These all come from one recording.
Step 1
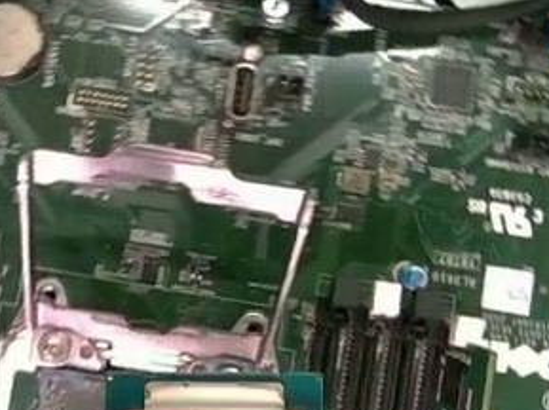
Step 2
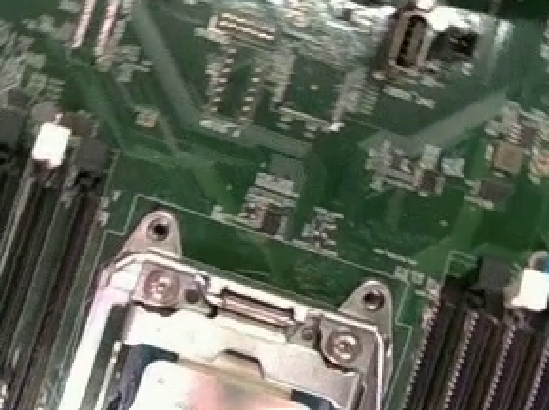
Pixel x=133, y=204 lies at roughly 185 mm from the camera.
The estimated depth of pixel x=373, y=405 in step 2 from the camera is 193 mm.
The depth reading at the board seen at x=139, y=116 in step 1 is 203 mm.
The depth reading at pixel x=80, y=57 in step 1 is 202 mm.
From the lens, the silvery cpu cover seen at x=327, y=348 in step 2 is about 186 mm away.
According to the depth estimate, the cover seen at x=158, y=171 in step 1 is 203 mm from the camera.
